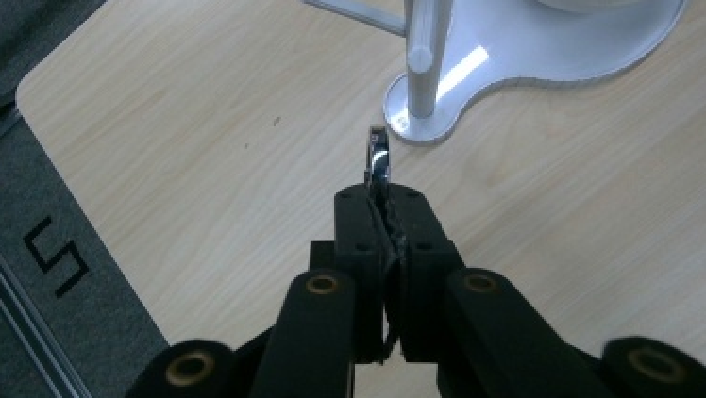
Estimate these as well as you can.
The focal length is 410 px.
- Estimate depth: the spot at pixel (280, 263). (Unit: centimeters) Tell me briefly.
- The spot at pixel (280, 263) sits 33.1 centimeters from the camera.
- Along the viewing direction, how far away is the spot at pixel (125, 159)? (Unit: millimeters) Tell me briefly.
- The depth of the spot at pixel (125, 159) is 357 millimeters.
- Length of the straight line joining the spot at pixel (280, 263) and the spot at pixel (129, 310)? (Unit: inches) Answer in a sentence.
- A string stretched from the spot at pixel (280, 263) to the spot at pixel (129, 310) would measure 33.9 inches.
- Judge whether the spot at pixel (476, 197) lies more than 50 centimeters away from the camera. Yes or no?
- no
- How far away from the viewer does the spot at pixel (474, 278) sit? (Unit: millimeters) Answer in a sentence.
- From the viewpoint of this photo, the spot at pixel (474, 278) is 75 millimeters away.
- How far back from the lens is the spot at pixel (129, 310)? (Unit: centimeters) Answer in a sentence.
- The camera sees the spot at pixel (129, 310) at a depth of 100.0 centimeters.
